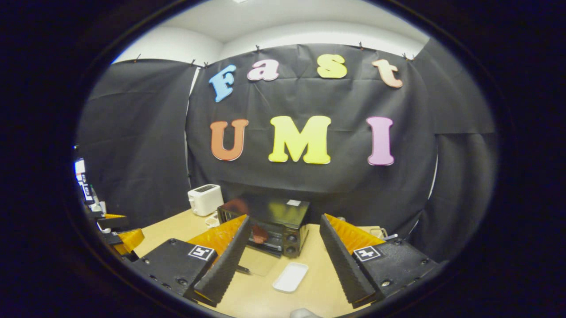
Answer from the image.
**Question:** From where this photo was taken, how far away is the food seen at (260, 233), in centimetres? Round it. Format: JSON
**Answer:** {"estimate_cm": 50}

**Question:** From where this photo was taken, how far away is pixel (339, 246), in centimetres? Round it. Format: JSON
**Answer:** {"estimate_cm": 8}

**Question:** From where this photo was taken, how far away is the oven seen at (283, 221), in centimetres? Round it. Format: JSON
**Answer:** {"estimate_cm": 40}

